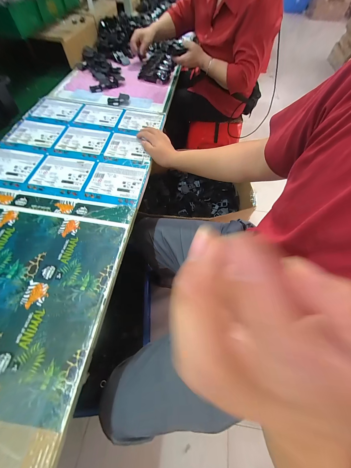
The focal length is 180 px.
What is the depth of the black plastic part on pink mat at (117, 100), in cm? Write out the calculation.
Edges: (107, 101), (129, 98)
Physical size ~ 8.3 cm
Apparent size = sqrt((129 - 107)**2 + (101 - 98)**2) = 22 px
Depth = focal length * physical size / apparent size = 180 * 8.3 / 22 = 67.9 cm
